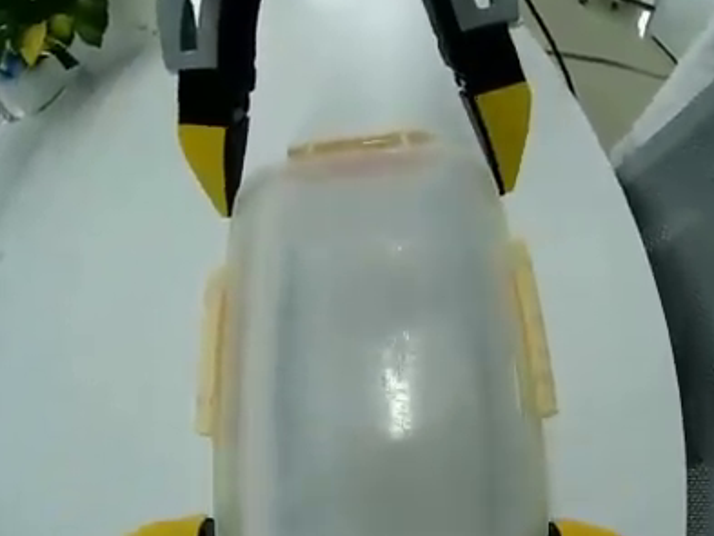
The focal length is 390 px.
Between pixel (182, 140) and pixel (171, 211), the one that comes first in depth is pixel (182, 140).
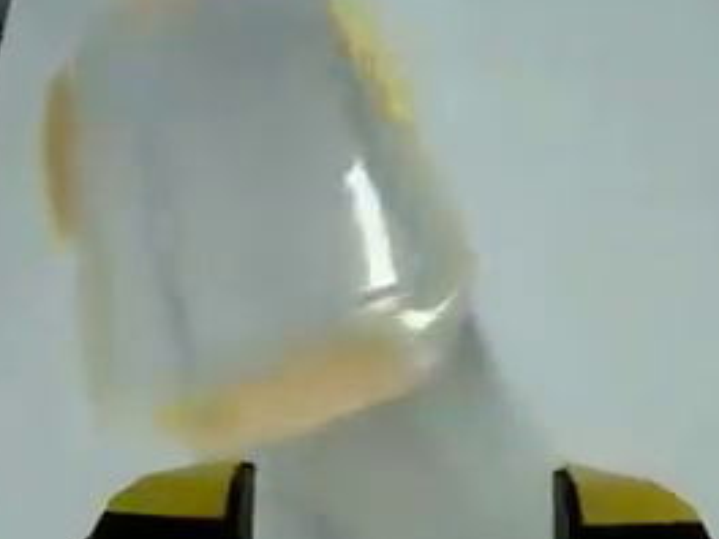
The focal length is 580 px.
Between pixel (494, 172) and pixel (192, 507), the one that comes first in depth is pixel (192, 507).
